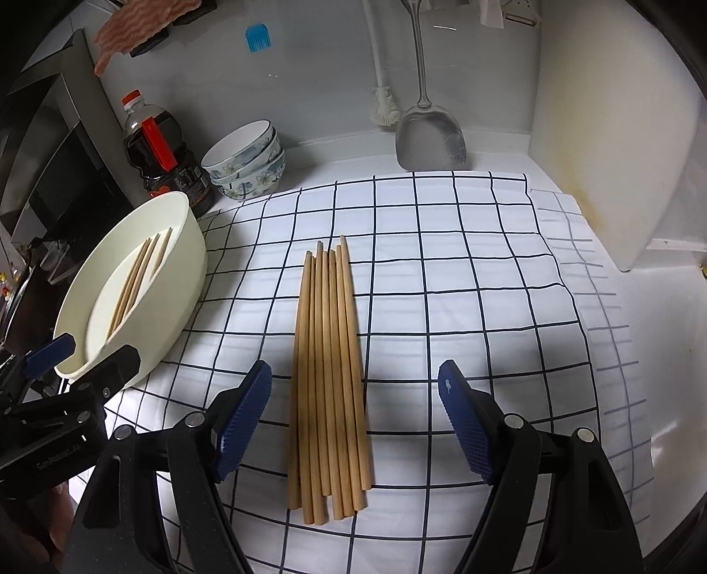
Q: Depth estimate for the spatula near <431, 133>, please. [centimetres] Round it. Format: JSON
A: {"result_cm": 28}
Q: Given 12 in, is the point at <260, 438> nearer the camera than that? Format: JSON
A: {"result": true}
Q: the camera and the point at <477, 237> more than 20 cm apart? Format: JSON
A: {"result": true}
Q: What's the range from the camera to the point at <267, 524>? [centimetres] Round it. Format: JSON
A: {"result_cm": 14}
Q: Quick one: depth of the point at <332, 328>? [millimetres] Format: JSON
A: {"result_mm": 222}
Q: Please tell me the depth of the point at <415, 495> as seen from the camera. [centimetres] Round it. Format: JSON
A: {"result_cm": 14}
